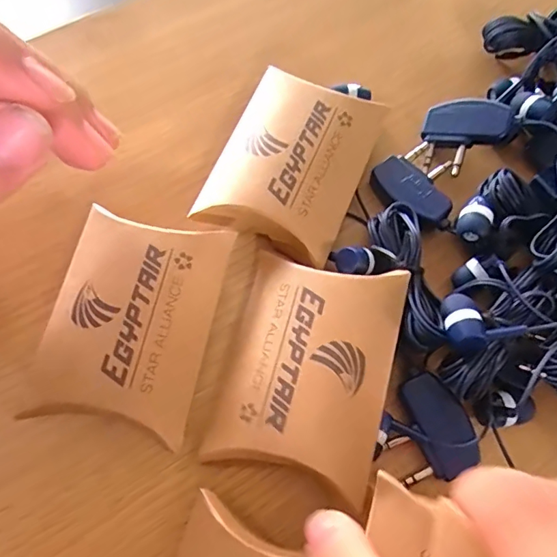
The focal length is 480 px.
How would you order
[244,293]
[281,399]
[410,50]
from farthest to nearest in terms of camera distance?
[410,50], [244,293], [281,399]

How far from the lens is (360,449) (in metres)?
0.15

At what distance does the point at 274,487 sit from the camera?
16.3 cm

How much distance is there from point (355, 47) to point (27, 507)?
0.760 ft

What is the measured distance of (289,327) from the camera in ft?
0.54

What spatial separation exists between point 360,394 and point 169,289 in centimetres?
7.3

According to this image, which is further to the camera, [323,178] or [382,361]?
[323,178]

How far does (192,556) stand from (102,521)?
35mm

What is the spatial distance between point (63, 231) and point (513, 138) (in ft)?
0.64

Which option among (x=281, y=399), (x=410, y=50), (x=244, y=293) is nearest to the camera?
(x=281, y=399)

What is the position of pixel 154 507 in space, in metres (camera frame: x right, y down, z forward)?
(-0.041, 0.076, 0.160)

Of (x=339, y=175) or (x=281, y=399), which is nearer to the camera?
(x=281, y=399)

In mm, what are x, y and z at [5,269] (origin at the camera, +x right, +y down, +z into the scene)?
(-105, -3, 185)

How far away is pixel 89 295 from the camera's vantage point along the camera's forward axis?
0.17m

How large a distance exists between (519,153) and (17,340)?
220 millimetres

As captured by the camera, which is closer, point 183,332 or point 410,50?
point 183,332

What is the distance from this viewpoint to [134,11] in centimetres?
22.3

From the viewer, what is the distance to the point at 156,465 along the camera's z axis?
0.16 meters

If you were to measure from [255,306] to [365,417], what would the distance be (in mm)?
55

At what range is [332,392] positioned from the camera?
0.15 m

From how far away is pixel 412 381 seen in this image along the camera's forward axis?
0.17 meters

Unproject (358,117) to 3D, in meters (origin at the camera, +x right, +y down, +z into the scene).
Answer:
(0.033, -0.066, 0.197)

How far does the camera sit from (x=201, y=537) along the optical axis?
0.476ft
